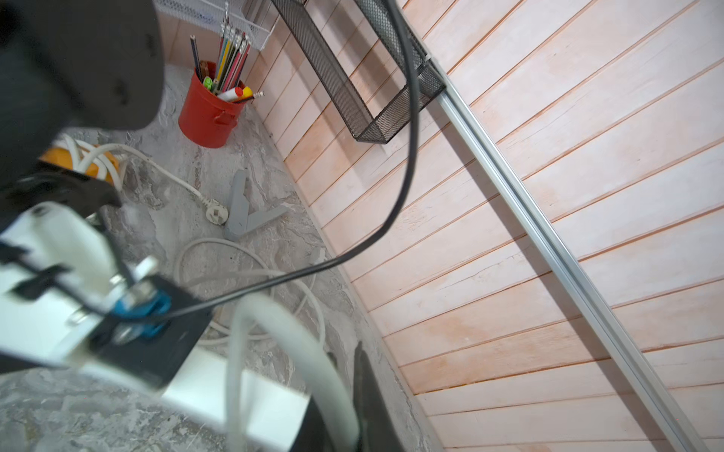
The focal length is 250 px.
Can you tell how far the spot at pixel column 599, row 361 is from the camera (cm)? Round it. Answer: 39 cm.
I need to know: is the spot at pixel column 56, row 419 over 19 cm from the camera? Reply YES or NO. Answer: YES.
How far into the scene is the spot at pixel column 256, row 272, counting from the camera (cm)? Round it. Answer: 45 cm.
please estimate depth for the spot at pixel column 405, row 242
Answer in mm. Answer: 536 mm.
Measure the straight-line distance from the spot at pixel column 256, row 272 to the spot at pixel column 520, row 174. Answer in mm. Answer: 468 mm.
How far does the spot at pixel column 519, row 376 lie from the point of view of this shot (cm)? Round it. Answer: 46 cm.
